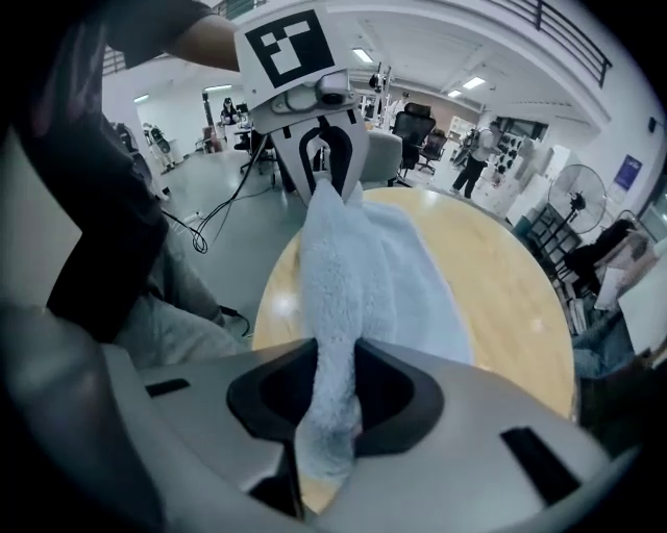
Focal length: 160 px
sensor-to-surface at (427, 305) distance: 155mm
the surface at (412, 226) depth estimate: 221mm
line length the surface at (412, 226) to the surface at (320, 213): 146mm
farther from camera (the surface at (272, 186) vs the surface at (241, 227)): The surface at (272, 186)
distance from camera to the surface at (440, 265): 194mm
